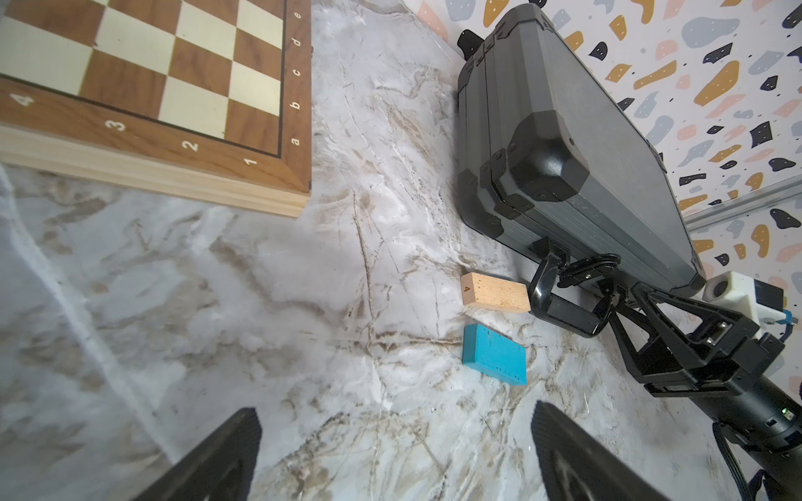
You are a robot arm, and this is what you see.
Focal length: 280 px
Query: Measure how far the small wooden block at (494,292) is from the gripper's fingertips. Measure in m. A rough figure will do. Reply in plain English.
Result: Estimated at 0.17m.
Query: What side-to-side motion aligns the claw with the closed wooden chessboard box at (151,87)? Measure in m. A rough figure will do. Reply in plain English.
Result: Best guess: 0.11m left.
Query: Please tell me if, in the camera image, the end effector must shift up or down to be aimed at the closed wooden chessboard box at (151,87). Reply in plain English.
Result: Up, in the camera frame.
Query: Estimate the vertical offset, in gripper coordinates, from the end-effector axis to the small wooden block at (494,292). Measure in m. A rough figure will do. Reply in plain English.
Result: You'd move 0.05m down.
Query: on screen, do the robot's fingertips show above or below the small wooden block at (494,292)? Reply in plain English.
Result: The robot's fingertips appear below the small wooden block at (494,292) in the photo.
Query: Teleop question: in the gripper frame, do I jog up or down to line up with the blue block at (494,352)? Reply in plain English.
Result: The gripper should go down.
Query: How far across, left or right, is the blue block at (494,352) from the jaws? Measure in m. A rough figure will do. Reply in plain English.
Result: Should be 0.08m right.
